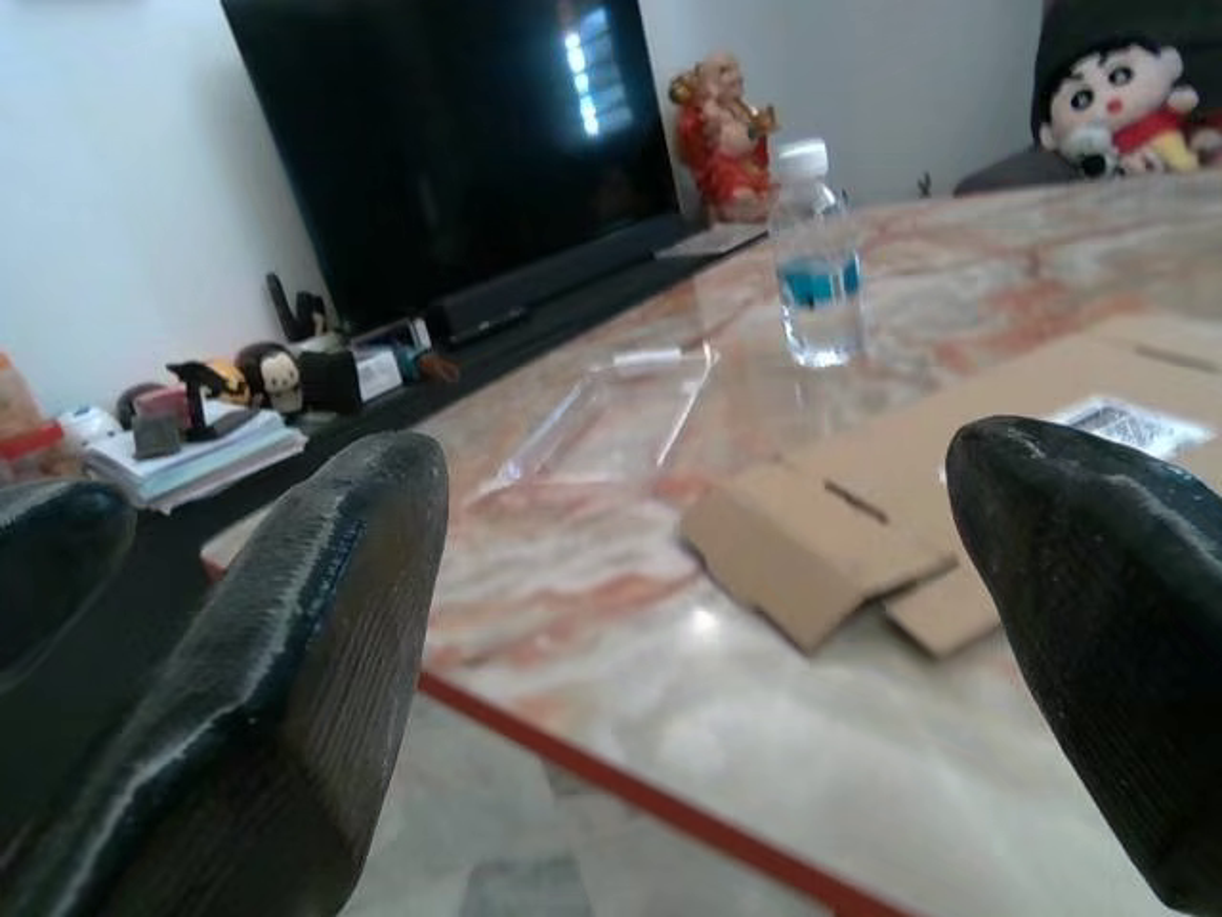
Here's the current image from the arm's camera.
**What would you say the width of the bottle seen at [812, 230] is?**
approximately 4.9 centimetres

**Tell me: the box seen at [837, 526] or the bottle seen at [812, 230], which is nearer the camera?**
the box

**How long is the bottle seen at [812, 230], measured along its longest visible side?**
approximately 13.6 centimetres

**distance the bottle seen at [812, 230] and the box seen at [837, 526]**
approximately 22.9 centimetres

